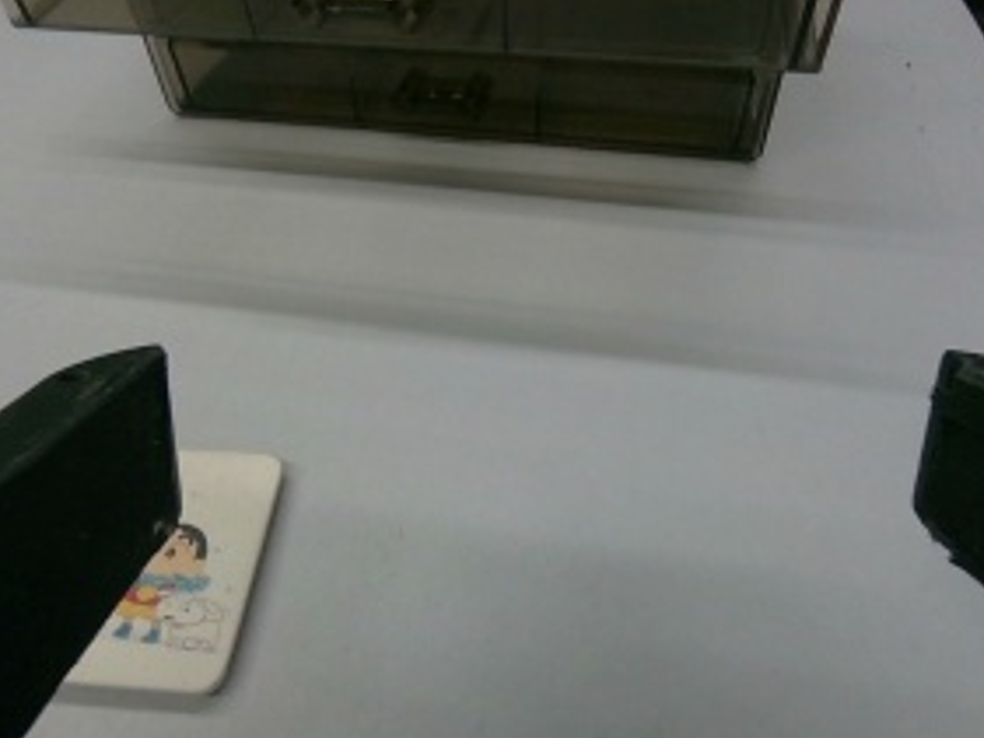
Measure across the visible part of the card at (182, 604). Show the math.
Real size ≈ 5.8 cm
Endpoints: (140, 689), (255, 457)
Size in pixels = √((255 - 140)² + (689 - 457)²) = 259 px
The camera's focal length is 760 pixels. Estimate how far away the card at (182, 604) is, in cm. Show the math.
Depth = focal length · real size / size in pixels = 760 · 5.8 / 259 = 17.0 cm
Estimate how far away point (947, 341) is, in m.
0.215
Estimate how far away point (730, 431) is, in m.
0.198
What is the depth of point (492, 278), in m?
0.240
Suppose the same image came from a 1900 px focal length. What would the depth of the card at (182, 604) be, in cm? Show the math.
Depth = focal length · real size / size in pixels = 1900 · 5.8 / 259 = 42.5 cm
